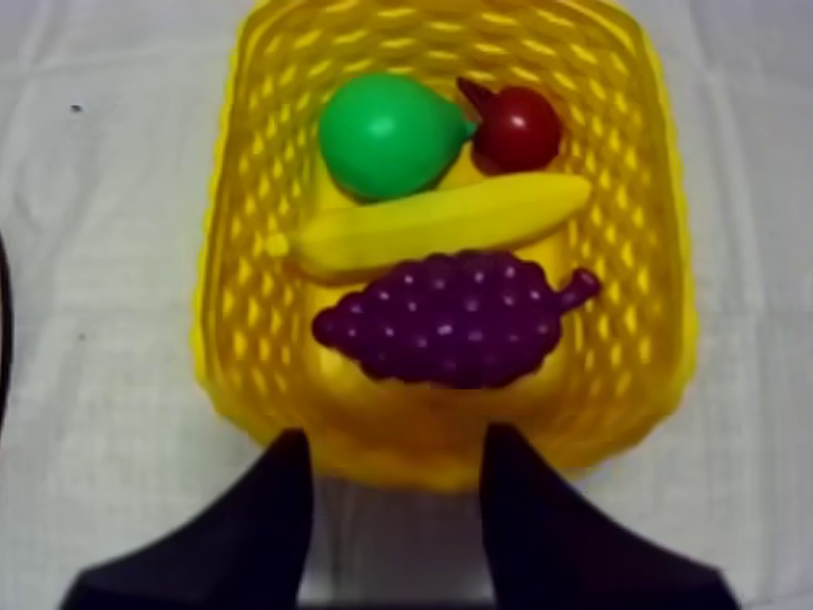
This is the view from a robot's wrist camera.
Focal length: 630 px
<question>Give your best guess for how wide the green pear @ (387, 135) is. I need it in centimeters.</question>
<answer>about 6.8 centimeters</answer>
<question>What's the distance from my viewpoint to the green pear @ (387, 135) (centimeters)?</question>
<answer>about 28.7 centimeters</answer>
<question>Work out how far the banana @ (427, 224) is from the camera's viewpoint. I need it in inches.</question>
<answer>about 11.6 inches</answer>
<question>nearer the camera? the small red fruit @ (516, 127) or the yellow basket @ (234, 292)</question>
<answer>the yellow basket</answer>
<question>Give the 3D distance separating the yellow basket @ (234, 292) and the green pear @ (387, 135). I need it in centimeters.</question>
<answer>about 10.6 centimeters</answer>
